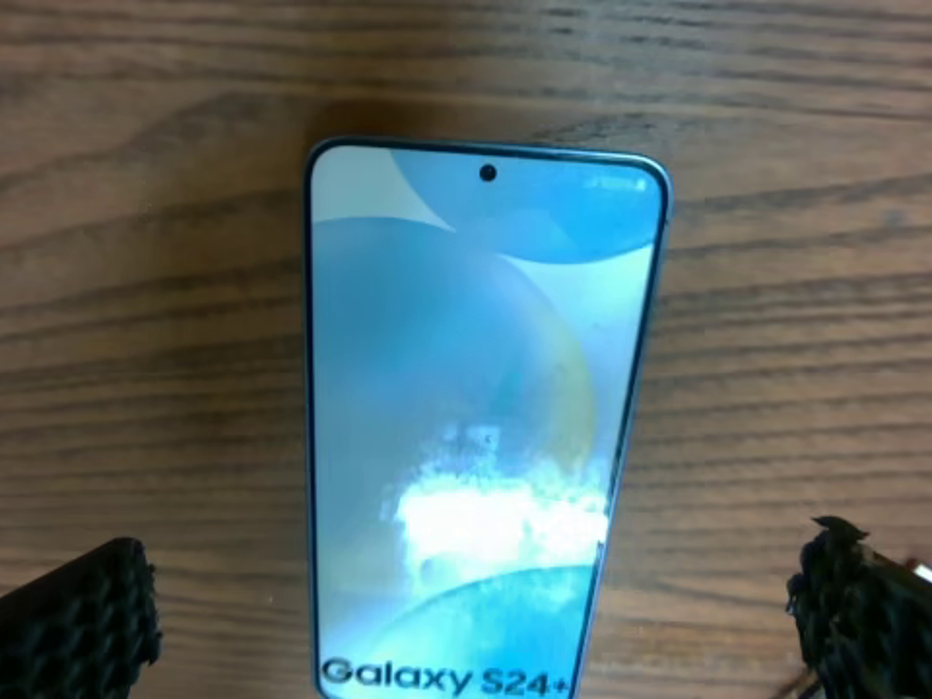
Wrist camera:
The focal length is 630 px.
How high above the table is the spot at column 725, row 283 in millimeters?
It's 0 mm up.
